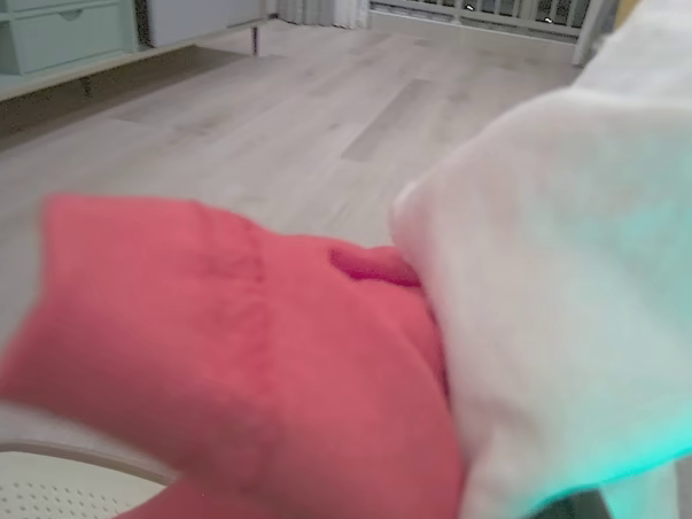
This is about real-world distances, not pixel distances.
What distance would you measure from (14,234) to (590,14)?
3663 millimetres

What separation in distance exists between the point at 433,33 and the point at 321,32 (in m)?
0.815

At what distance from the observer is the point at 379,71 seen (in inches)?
114.36

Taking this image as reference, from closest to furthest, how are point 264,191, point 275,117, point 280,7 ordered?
point 264,191 → point 275,117 → point 280,7

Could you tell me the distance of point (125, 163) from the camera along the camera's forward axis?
1.650m

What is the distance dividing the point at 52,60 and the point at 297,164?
2.343 feet

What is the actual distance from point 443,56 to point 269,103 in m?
1.632

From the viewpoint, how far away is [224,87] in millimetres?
2366

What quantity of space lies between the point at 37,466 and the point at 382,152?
4.684 ft

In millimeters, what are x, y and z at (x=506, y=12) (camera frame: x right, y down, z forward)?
(1174, -1829, 3991)

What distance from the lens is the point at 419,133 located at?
2.070 metres

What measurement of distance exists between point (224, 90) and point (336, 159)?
0.787 m

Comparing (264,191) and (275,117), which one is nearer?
(264,191)

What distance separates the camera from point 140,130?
1.887 m

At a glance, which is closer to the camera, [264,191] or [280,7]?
[264,191]

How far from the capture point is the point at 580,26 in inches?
151.34

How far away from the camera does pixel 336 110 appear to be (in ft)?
7.378

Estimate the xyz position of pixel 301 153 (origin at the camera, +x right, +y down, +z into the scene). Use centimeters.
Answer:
(-13.5, -32.7, 181.0)

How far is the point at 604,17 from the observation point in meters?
3.492

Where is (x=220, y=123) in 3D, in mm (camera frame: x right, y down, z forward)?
(-416, -459, 2007)

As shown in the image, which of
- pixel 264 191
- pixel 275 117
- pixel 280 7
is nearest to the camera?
pixel 264 191

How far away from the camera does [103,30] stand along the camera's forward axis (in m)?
1.834
